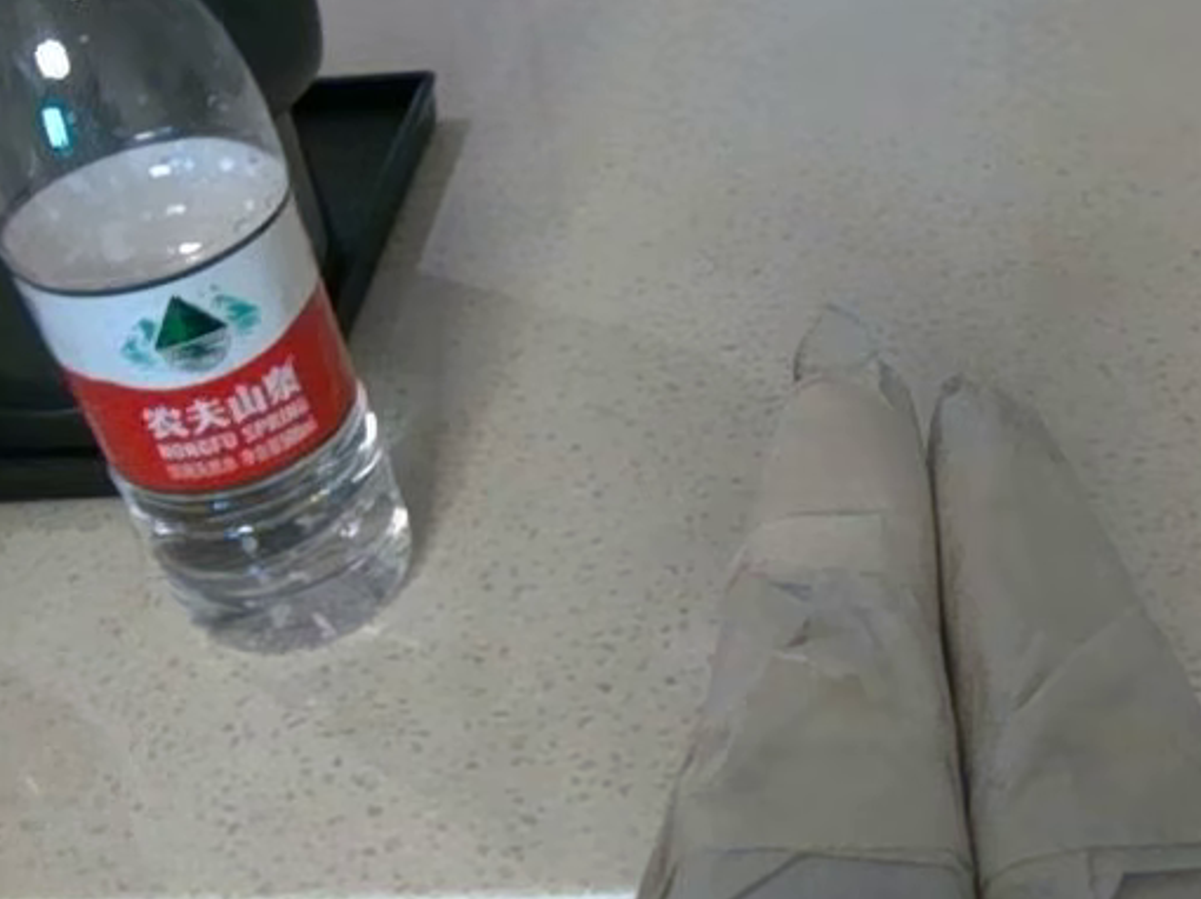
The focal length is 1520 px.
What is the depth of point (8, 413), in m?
0.447
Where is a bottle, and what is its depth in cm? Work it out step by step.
Pixel: (109, 118)
Opposite edges: (12, 271), (279, 137)
Apparent size = sqrt((279 - 12)**2 + (271 - 137)**2) = 299 px
Real size ~ 6.1 cm
Depth = focal length * real size / apparent size = 1520 * 6.1 / 299 = 31.0 cm
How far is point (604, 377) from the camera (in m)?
0.463
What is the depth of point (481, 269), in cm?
51.3
